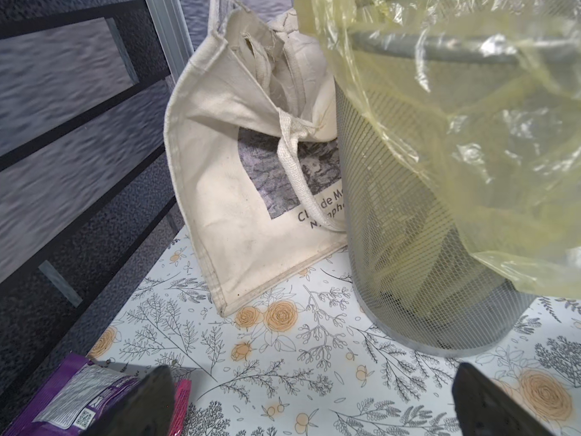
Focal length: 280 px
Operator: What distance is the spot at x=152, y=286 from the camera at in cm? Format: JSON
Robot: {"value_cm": 40.3}
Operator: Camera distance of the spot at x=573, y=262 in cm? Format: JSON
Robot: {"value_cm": 14.0}
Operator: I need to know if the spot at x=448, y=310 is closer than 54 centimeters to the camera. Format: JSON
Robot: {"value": true}
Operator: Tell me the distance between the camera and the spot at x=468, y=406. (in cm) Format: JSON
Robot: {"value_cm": 8.3}
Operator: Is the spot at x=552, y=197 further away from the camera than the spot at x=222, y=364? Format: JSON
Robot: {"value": false}
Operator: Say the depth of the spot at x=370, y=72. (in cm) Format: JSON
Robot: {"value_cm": 13.5}
